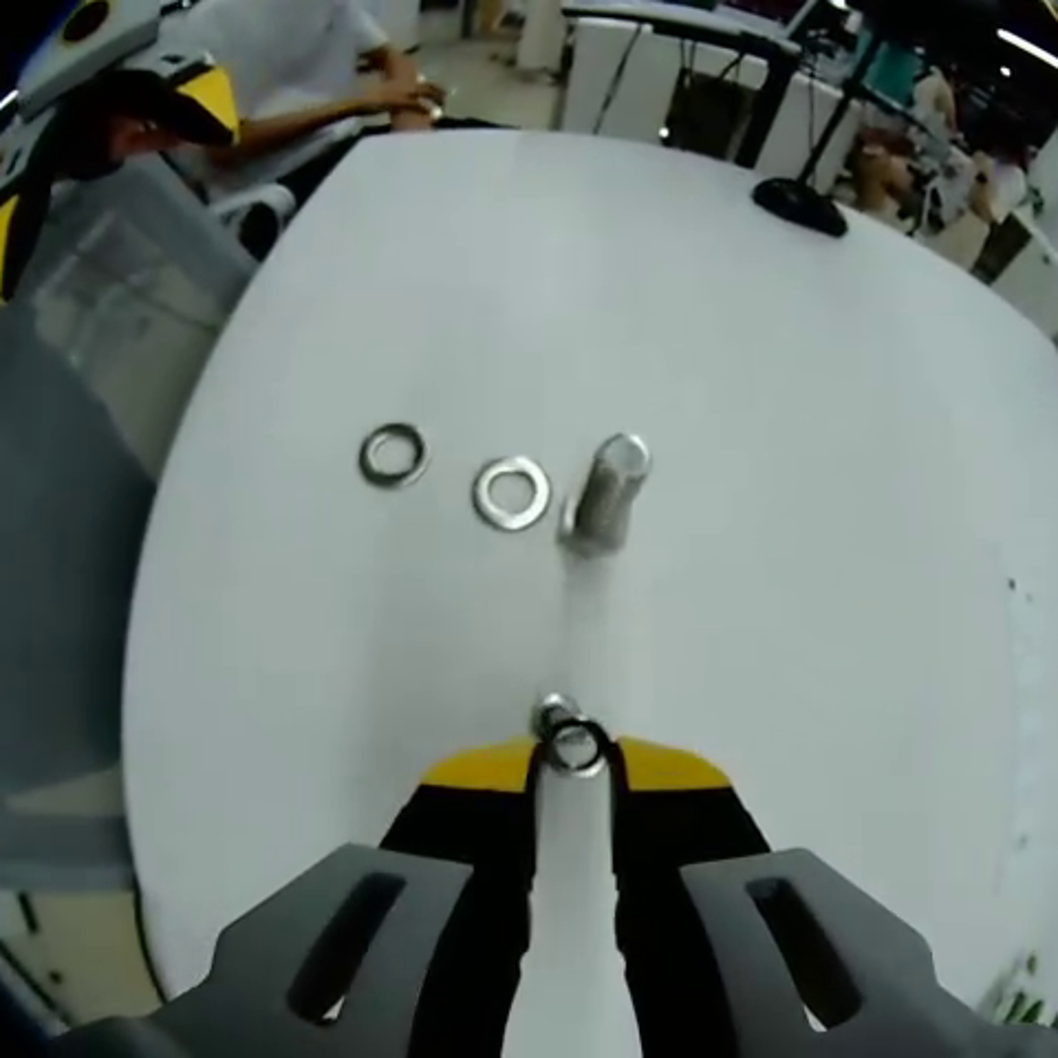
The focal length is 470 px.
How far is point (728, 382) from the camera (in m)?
0.25
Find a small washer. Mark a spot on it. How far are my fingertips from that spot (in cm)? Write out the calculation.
Where the fingertips would meet: pixel (574, 753), depth ≈ 12.5 cm
Small washer: pixel (503, 519), depth ≈ 20.9 cm
Forward = object depth - fingertip depth = 20.9 - 12.5 = 8.4 cm
Right of the fingertips ≈ -2.9 cm
Down from the fingertips ≈ -7.1 cm
Distance = sqrt(forward^2 + right^2 + down^2) = sqrt(8.4^2 + (-2.9)^2 + (-7.1)^2) = 11.4 cm
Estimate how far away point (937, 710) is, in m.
0.20
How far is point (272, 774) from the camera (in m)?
0.16
